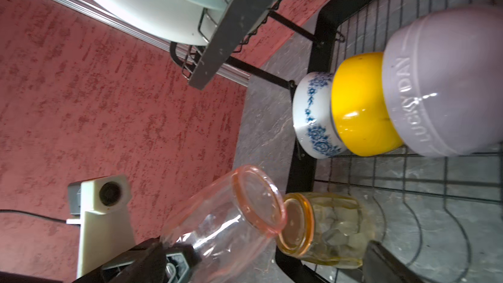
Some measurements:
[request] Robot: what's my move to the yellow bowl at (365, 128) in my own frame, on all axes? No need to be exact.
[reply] Right by 0.10 m; up by 0.01 m; forward by 0.12 m.
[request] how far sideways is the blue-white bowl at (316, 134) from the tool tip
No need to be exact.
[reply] Right by 0.07 m.
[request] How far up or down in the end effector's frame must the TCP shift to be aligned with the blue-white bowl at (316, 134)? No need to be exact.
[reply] Down by 0.02 m.
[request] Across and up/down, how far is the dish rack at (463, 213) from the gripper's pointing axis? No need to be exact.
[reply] Right by 0.19 m; down by 0.06 m.
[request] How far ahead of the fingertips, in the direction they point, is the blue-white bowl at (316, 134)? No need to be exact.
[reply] 0.16 m.
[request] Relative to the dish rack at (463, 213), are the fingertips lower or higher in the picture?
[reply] Lower.
